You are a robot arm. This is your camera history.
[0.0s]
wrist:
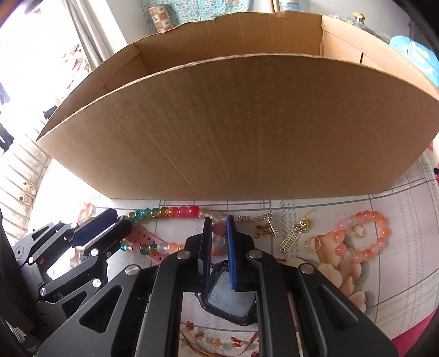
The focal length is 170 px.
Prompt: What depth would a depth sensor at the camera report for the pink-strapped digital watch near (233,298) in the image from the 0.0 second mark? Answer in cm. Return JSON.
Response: {"answer_cm": 9.9}

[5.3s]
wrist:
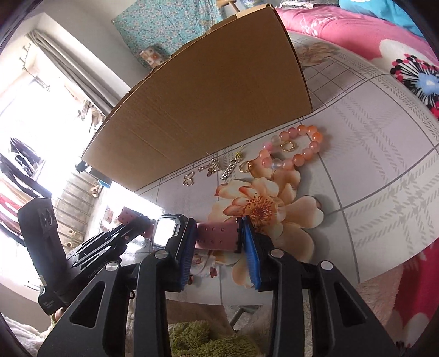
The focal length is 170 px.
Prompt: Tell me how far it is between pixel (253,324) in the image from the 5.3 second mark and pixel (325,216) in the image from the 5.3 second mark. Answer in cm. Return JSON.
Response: {"answer_cm": 16.1}

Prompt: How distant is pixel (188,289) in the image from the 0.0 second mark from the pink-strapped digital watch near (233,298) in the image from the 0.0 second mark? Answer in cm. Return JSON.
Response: {"answer_cm": 5.2}

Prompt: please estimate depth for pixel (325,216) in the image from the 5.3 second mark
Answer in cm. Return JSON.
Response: {"answer_cm": 9.7}

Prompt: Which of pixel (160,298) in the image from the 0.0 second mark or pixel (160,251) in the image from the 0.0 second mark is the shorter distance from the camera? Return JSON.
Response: {"answer": "pixel (160,298) in the image from the 0.0 second mark"}

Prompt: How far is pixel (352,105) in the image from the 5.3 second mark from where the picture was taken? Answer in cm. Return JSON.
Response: {"answer_cm": 10.8}

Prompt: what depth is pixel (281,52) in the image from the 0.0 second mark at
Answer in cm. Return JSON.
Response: {"answer_cm": 17.0}

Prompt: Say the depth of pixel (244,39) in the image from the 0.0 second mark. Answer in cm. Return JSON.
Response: {"answer_cm": 16.4}

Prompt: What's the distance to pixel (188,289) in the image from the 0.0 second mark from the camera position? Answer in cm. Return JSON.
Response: {"answer_cm": 6.7}

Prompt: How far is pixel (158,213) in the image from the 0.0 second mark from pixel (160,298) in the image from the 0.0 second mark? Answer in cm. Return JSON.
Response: {"answer_cm": 10.6}

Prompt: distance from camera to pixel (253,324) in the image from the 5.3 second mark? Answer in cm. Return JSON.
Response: {"answer_cm": 14.6}

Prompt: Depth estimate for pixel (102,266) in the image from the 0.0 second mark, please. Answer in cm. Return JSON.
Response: {"answer_cm": 9.3}

